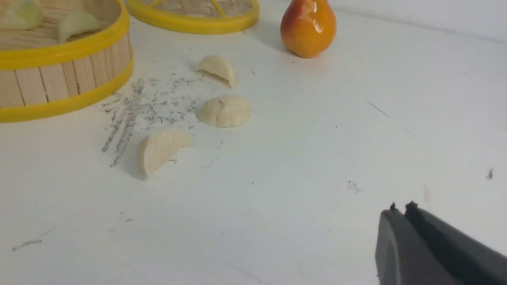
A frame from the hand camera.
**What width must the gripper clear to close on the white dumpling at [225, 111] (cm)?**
3

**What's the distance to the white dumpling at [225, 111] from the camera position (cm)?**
36

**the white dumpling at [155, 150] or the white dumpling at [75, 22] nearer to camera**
white dumpling at [155, 150]

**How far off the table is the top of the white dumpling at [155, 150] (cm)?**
3

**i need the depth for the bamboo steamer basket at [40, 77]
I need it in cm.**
32

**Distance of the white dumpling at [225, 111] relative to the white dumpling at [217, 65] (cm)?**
9

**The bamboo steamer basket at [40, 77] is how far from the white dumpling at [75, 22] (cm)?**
11

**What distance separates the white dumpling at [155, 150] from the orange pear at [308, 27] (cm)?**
28

